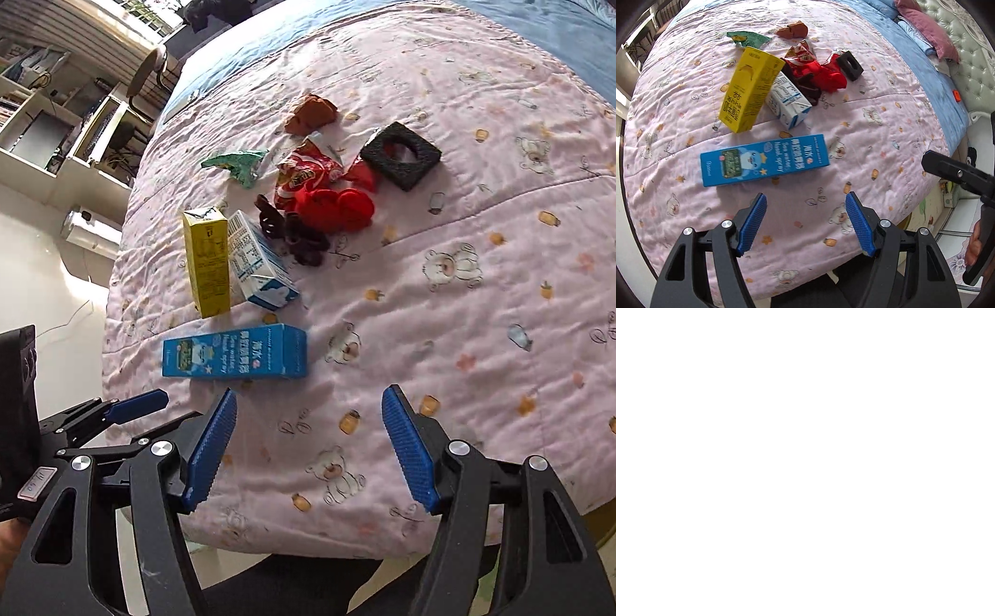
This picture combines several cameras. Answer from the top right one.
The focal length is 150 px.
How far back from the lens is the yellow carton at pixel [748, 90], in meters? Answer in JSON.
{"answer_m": 0.16}
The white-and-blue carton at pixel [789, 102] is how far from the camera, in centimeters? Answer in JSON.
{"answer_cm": 20}
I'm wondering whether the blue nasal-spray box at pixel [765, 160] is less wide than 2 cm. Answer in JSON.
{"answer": false}
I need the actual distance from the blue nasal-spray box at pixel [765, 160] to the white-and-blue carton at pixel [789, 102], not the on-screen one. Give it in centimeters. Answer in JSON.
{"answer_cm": 9}
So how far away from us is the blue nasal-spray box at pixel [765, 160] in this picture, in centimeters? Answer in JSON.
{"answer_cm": 18}
